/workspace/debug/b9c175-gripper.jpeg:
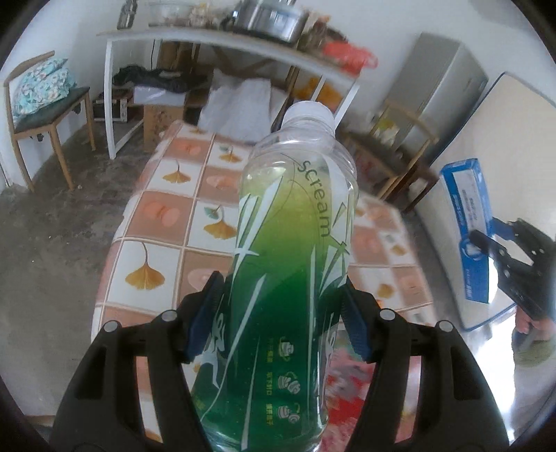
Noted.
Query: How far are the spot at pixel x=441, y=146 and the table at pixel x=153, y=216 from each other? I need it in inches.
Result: 90.0 inches.
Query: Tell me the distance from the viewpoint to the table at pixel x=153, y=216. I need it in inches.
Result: 11.3 inches.
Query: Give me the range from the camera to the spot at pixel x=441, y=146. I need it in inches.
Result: 60.7 inches.
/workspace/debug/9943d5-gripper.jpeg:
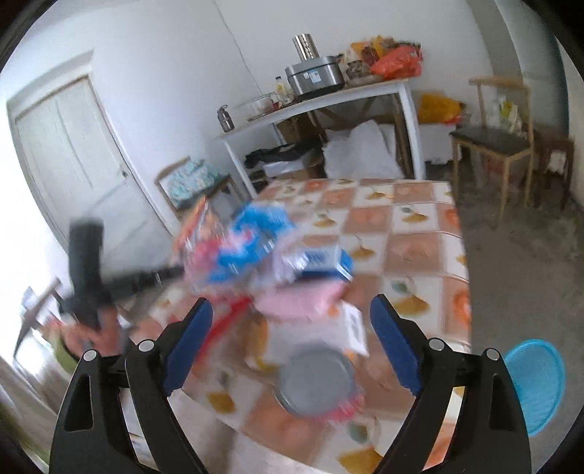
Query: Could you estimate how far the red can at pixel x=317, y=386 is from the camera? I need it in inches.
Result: 5.6 inches.
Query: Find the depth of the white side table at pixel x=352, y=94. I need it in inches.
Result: 31.4 inches.
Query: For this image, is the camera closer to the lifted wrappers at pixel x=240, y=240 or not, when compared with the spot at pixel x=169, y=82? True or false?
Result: True.
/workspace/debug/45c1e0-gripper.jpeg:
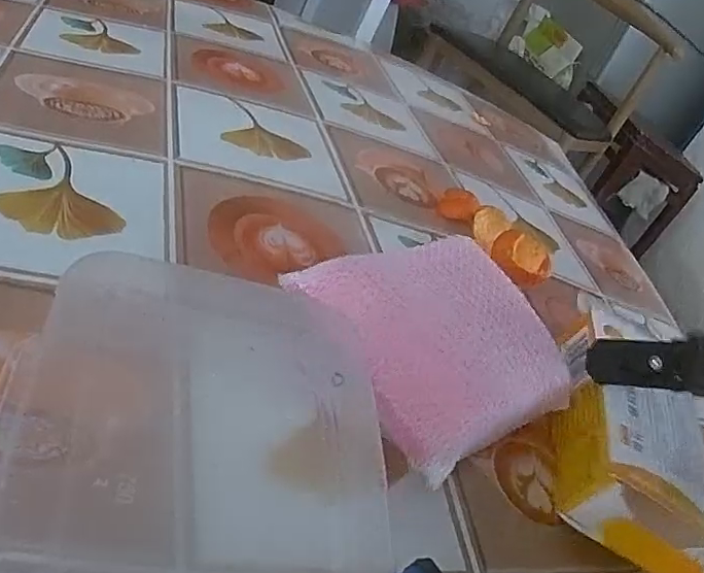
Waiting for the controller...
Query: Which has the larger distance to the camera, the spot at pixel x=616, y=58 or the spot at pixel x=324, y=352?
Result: The spot at pixel x=616, y=58.
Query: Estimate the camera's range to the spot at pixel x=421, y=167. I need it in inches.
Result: 16.6 inches.
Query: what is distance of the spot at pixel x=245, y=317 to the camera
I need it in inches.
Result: 8.7 inches.
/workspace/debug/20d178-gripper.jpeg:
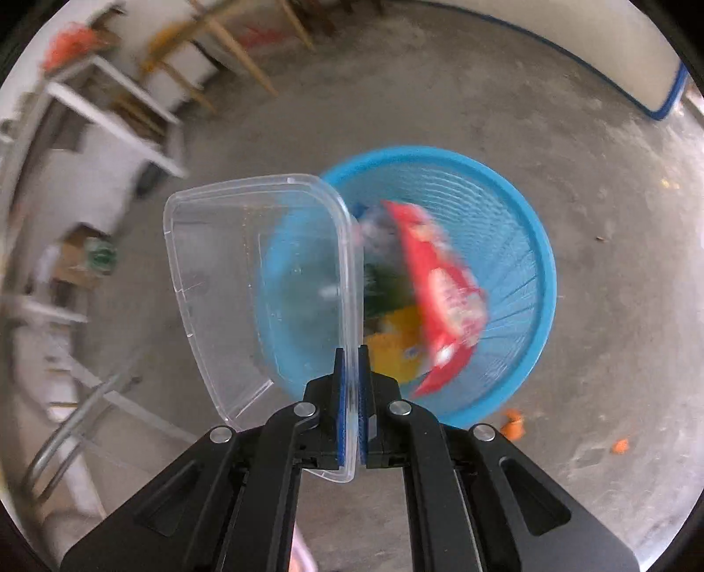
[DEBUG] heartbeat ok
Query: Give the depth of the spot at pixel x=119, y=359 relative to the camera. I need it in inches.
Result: 28.6 inches.
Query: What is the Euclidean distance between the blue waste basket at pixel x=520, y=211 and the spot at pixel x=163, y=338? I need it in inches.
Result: 32.5 inches.
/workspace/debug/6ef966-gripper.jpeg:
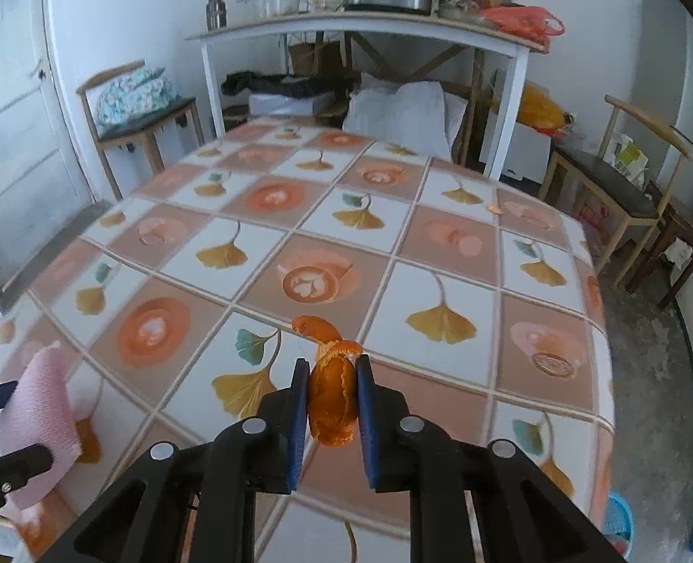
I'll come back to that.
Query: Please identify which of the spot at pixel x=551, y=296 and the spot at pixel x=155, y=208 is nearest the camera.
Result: The spot at pixel x=551, y=296.
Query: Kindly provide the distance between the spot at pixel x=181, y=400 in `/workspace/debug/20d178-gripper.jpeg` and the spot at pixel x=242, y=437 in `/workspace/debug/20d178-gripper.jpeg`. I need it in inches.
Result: 26.3 inches.
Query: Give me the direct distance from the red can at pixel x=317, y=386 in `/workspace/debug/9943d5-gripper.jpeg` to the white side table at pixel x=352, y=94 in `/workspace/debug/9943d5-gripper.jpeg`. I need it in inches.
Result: 40.2 inches.
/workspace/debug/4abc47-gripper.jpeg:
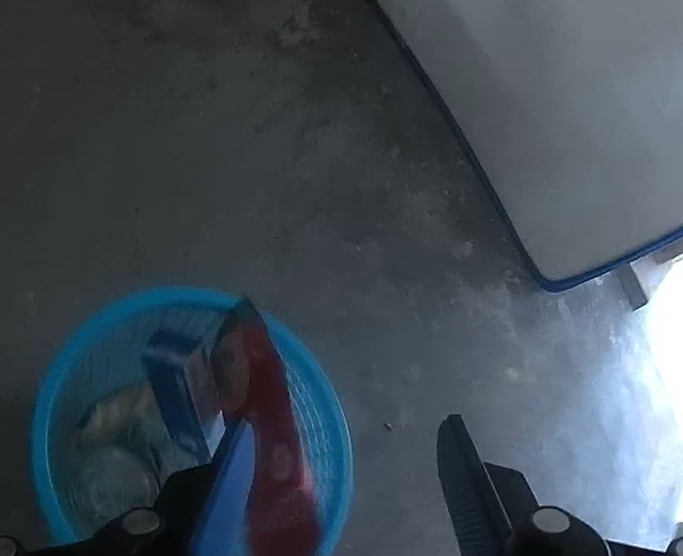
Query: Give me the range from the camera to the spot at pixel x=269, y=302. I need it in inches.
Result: 26.7 inches.
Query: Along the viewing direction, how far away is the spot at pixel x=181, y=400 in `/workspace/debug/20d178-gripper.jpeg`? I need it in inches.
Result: 21.7 inches.
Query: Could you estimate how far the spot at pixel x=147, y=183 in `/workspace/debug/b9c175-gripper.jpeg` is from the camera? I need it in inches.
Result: 12.8 inches.
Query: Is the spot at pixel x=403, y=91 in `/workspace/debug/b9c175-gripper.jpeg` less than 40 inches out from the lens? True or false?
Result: False.
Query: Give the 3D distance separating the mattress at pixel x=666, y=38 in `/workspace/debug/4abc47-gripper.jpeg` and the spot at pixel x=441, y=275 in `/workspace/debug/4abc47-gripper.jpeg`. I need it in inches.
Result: 28.4 inches.
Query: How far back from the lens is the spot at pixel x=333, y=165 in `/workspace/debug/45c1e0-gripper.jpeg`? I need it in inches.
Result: 14.1 inches.
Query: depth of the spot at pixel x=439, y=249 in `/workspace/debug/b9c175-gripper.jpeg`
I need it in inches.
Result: 56.1 inches.
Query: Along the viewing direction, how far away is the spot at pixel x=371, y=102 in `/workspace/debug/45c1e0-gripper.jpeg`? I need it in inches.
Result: 18.9 inches.
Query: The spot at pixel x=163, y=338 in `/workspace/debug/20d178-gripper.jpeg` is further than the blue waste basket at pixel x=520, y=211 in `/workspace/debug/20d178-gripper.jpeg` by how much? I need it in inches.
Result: 17.7 inches.
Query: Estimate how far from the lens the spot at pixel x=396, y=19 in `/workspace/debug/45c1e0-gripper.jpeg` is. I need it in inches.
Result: 73.6 inches.
